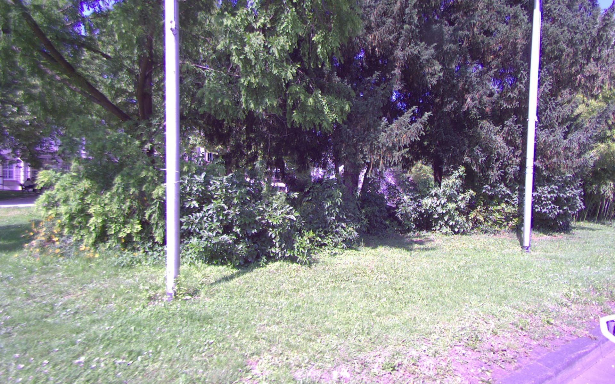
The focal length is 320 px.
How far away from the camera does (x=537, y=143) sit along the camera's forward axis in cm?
906

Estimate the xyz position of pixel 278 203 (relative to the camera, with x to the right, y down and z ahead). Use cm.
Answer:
(-55, 15, 547)

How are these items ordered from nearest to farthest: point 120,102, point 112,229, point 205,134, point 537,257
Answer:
1. point 112,229
2. point 537,257
3. point 120,102
4. point 205,134

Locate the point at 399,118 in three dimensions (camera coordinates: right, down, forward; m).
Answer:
(2.05, -1.66, 7.21)

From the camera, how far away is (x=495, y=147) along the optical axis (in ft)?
30.5

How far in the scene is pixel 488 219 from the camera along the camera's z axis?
31.7 feet

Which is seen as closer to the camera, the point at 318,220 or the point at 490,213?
the point at 318,220

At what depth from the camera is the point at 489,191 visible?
387 inches

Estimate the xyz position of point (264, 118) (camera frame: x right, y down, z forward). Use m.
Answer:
(-1.17, -1.88, 8.18)

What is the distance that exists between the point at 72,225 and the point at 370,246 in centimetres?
568

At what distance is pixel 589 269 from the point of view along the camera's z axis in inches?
209

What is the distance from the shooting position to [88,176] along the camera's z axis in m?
5.05

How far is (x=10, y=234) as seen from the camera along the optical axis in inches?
254

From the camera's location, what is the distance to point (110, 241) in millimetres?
5245

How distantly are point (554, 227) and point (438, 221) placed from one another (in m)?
4.22

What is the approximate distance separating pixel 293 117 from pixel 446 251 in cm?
438

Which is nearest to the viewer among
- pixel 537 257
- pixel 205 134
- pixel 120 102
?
pixel 537 257

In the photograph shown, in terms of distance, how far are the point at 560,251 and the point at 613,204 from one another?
16.7 metres

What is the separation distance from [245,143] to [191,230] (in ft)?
23.2

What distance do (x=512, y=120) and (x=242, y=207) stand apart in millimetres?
9426

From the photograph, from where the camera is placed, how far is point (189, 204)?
5.22 meters

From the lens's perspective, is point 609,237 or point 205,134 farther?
point 205,134

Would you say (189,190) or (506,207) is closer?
(189,190)
